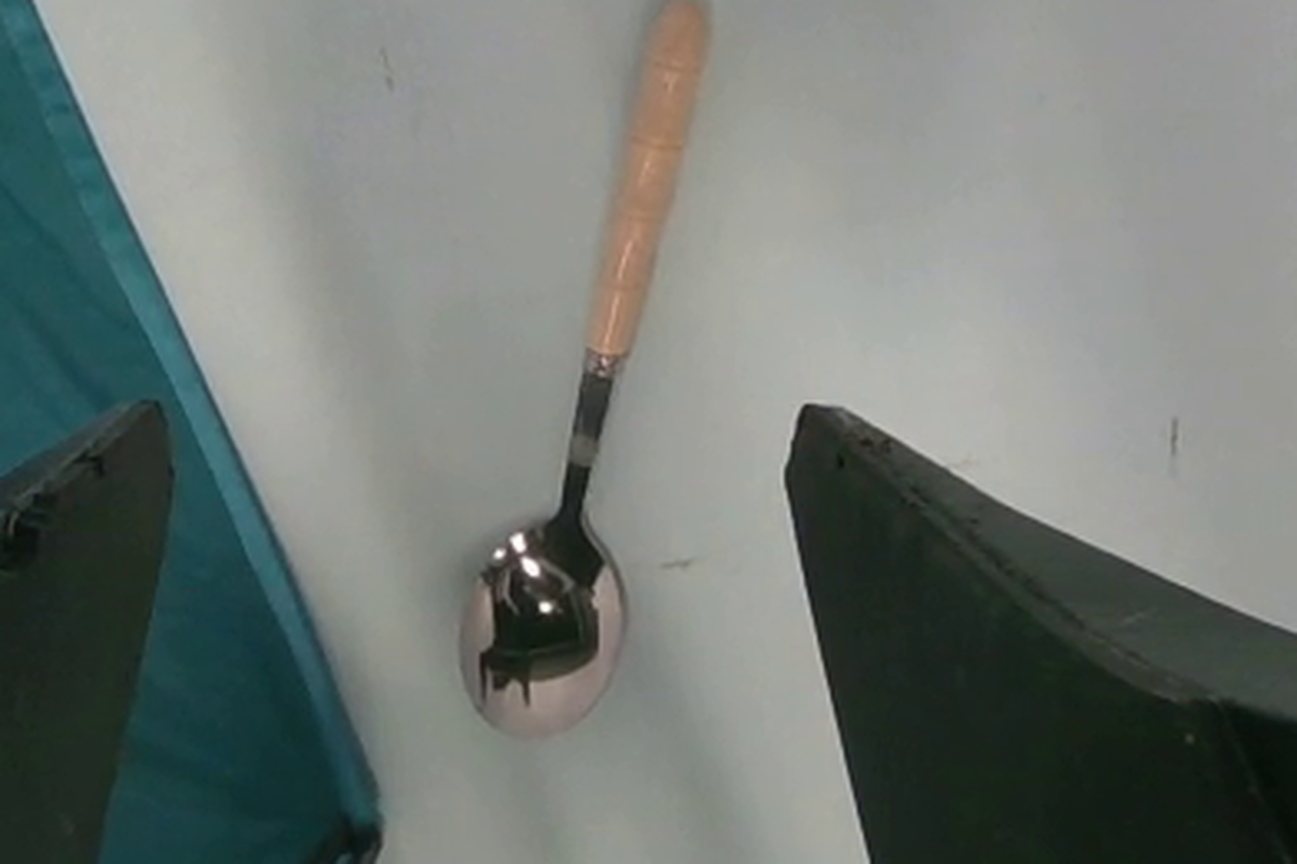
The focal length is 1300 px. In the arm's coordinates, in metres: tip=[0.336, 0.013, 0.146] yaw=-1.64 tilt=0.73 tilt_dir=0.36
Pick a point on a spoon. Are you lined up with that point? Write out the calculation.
Spoon: at (633, 210)
Going straight down, the gripper lands at: (703, 218)
Gap right in the image: about -0.013 m
Gap up in the image: about 0.001 m
Image right, in the arm's axes = (cos(yaw), sin(yaw)) = (cos(-1.64), sin(-1.64)) = (-0.069, -0.998)
Image up, in the arm's axes = (-sin(yaw), cos(yaw)) = (0.998, -0.069)
Move = gap right * image right + gap up * image up = -0.013 * (-0.069, -0.998) + 0.001 * (0.998, -0.069) = (0.002, 0.013) m
New position = tip + move = (0.336, 0.013) + (0.002, 0.013) = (0.338, 0.026) m
Distance to move = sqrt(0.002^2 + 0.013^2) = 0.013 m
Lined up (within 0.02 m)? 0.013 < 0.02, so yes
